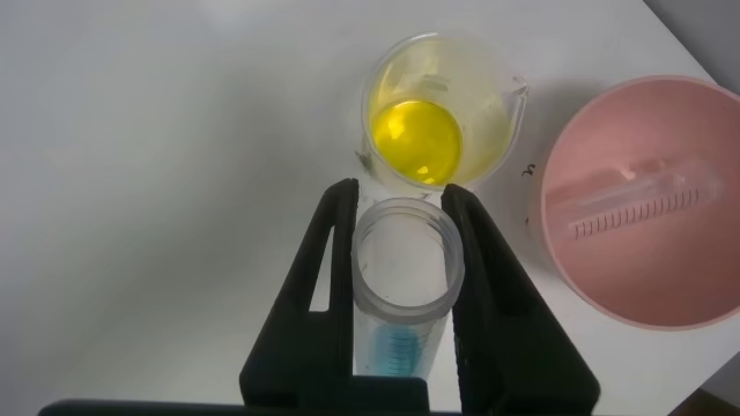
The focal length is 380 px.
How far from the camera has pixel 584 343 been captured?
11.41 inches

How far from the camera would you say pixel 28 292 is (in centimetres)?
28.7

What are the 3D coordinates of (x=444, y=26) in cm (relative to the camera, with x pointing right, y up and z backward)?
(6.0, 14.5, -29.1)

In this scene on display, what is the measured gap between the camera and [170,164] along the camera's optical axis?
0.948ft

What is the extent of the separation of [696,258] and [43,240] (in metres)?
0.472

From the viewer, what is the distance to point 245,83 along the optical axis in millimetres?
290

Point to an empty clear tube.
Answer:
(631, 198)

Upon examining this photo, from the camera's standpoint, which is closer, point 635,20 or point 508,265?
point 508,265

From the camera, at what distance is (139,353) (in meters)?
0.287

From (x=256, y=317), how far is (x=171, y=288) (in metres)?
0.069

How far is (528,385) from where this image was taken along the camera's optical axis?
0.065m

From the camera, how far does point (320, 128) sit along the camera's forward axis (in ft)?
0.952

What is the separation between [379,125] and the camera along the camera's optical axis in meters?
0.285

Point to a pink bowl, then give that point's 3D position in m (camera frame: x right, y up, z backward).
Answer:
(601,272), at (0.166, -0.042, -0.264)

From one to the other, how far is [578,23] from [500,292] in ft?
0.974

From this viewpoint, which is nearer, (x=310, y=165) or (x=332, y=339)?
(x=332, y=339)

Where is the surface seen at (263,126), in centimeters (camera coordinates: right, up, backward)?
(-8.1, 6.6, -29.0)

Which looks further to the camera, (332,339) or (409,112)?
(409,112)

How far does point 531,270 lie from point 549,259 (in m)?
0.075

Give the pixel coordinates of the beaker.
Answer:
(441,113)
